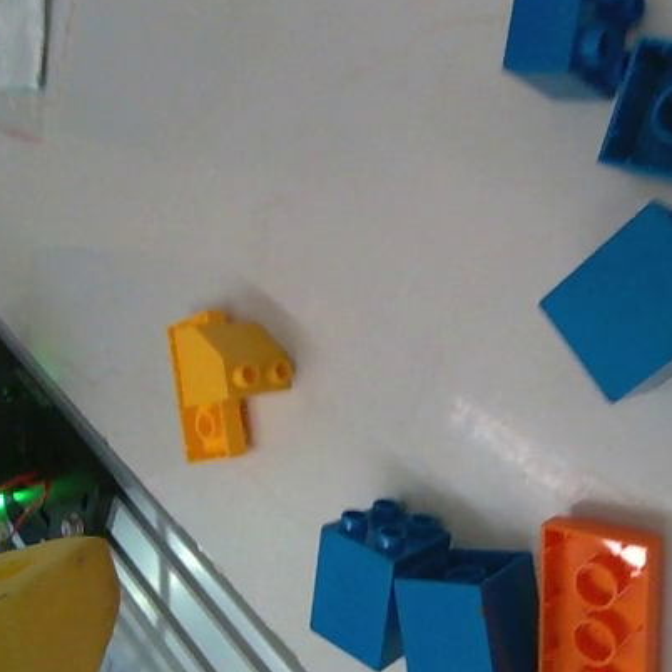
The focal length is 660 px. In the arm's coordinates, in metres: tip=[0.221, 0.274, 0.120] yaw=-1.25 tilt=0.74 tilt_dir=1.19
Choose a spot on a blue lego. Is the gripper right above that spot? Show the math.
Blue lego: at (577, 10)
Spot straight below the gripper: (661, 453)
Error right in the picture ≈ -0.011 m
Error up in the picture ≈ 0.112 m
Picture right, in the arm's axes = (cos(yaw), sin(yaw)) = (cos(-1.25), sin(-1.25)) = (0.315, -0.949)
Picture up, in the arm's axes = (-sin(yaw), cos(yaw)) = (0.949, 0.315)
Move = error right × picture right + error up × picture up = -0.011 × (0.315, -0.949) + 0.112 × (0.949, 0.315) = (0.103, 0.046) m
Target = tip + move = (0.221, 0.274) + (0.103, 0.046) = (0.324, 0.320) m
Distance to move = √(0.103² + 0.046²) = 0.113 m
Lined up (within 0.02 m)? 0.113 ≥ 0.02, so no
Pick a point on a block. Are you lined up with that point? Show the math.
Block: at (599, 622)
Spot straight below the gripper: (661, 453)
Error right in the picture ≈ -0.012 m
Error up in the picture ≈ -0.046 m
Picture right, in the arm's axes = (cos(yaw), sin(yaw)) = (cos(-1.25), sin(-1.25)) = (0.315, -0.949)
Picture up, in the arm's axes = (-sin(yaw), cos(yaw)) = (0.949, 0.315)
Move = error right × picture right + error up × picture up = -0.012 × (0.315, -0.949) + (-0.046) × (0.949, 0.315) = (-0.047, -0.003) m
Target = tip + move = (0.221, 0.274) + (-0.047, -0.003) = (0.174, 0.271) m
Distance to move = √((-0.047)² + (-0.003)²) = 0.047 m
Lined up (within 0.02 m)? 0.047 ≥ 0.02, so no
